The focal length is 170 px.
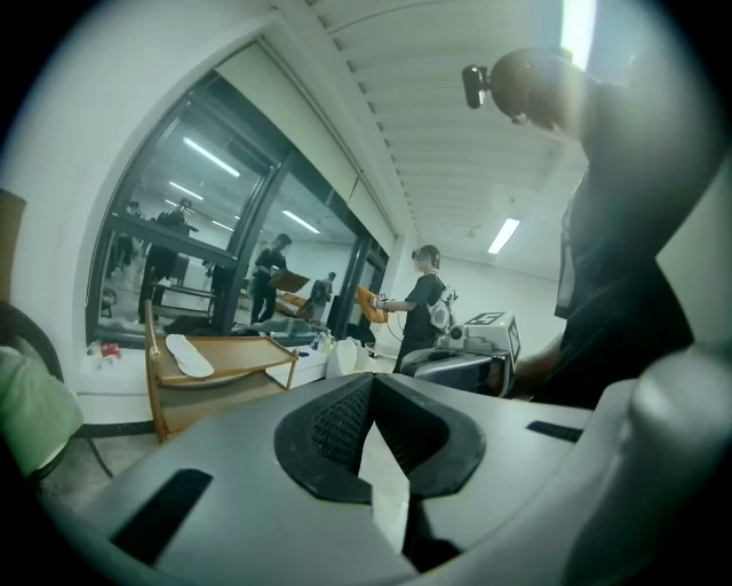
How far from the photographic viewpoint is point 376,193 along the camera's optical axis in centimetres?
238.7

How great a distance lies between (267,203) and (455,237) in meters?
3.599

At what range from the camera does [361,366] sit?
2.108 meters

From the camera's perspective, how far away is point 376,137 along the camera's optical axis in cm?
161.9

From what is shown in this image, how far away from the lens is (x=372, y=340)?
2861mm

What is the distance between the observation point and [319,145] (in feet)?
4.331

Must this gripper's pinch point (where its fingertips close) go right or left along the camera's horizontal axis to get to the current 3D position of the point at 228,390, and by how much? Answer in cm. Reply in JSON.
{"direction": "left", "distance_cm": 75.6}

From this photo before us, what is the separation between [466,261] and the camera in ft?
13.285

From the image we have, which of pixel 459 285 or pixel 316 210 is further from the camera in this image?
pixel 459 285

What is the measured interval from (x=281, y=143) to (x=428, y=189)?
2.164 meters

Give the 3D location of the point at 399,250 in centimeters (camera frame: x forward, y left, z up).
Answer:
(361.6, -64.2, 91.4)

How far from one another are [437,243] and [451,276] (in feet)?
2.961

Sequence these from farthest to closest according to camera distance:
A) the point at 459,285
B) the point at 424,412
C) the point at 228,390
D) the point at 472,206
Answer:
the point at 459,285
the point at 472,206
the point at 228,390
the point at 424,412

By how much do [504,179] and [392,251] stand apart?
2.434 meters

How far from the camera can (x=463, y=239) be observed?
3.432 m

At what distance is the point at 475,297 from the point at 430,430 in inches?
176.86

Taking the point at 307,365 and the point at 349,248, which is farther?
the point at 349,248

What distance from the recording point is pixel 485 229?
109.33 inches

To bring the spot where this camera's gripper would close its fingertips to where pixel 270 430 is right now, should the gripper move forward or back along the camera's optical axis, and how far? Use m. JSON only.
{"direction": "back", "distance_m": 0.063}

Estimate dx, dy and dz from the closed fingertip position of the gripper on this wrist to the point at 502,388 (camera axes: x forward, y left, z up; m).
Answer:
(0.057, -0.158, -0.067)

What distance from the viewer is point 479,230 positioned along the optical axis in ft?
9.528

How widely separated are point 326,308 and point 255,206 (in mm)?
1780

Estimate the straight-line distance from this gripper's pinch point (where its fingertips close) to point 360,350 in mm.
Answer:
2217

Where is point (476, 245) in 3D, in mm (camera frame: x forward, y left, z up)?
(3437, -2381, 1054)

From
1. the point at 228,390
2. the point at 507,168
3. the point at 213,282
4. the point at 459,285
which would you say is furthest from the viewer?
the point at 459,285

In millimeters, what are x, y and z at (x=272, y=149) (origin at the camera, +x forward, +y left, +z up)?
(1006, 754, 1115)

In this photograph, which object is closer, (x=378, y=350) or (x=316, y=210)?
(x=316, y=210)
